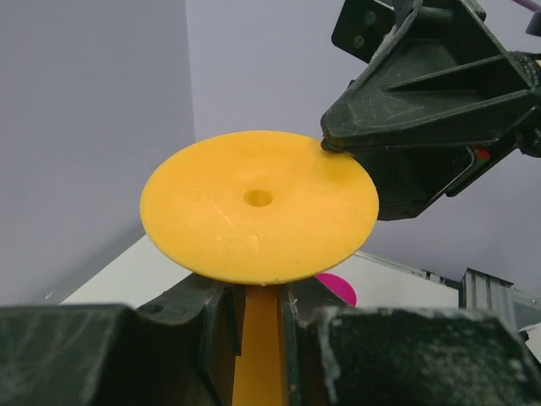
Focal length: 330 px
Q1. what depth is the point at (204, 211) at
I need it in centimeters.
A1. 10.0 centimeters

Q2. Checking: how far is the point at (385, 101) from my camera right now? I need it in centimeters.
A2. 12.6 centimeters

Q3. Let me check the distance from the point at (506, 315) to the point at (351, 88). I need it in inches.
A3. 29.2 inches

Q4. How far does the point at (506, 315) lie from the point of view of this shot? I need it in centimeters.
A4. 66.0 centimeters

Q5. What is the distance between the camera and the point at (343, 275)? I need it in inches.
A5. 28.8 inches

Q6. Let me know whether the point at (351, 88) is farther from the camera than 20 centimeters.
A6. nope

